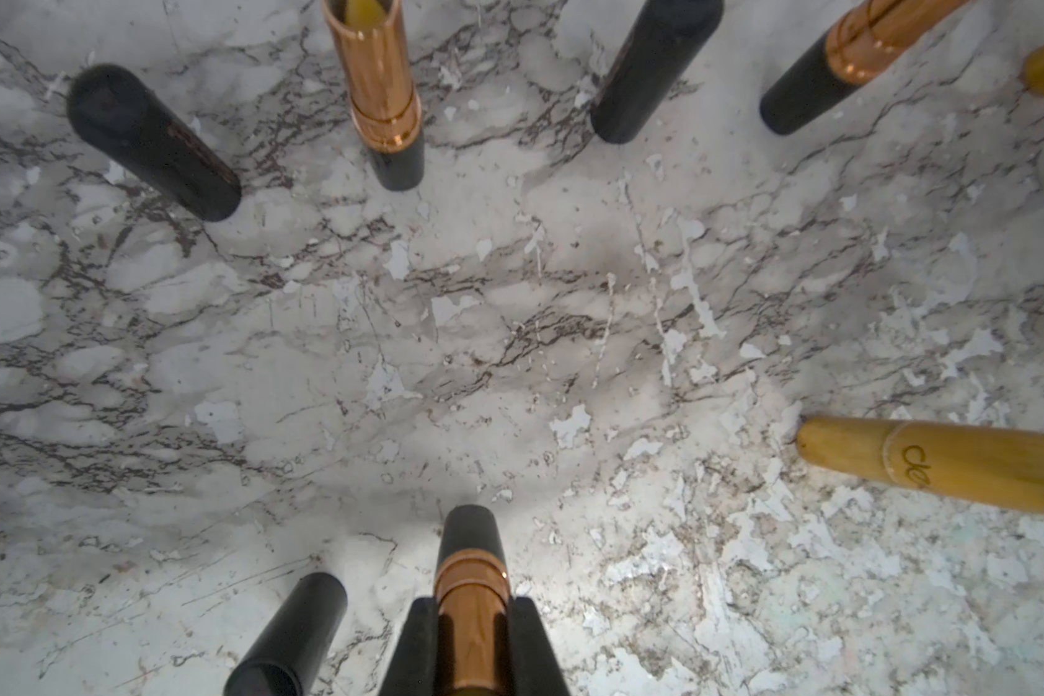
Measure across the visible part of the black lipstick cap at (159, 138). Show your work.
Physical size ≈ 1.8 cm
Opposite edges: (130, 170), (179, 119)
Size in the image = √((179 - 130)² + (170 - 119)²) = 71 px
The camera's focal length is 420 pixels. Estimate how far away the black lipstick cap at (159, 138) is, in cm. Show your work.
Depth = focal length × physical size / size in the image = 420 × 1.8 / 71 = 10.6 cm
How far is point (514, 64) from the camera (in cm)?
15.2
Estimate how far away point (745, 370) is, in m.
0.155
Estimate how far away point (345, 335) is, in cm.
14.9
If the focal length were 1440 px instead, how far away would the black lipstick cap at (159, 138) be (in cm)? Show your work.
Depth = focal length × physical size / size in the image = 1440 × 1.8 / 71 = 36.5 cm
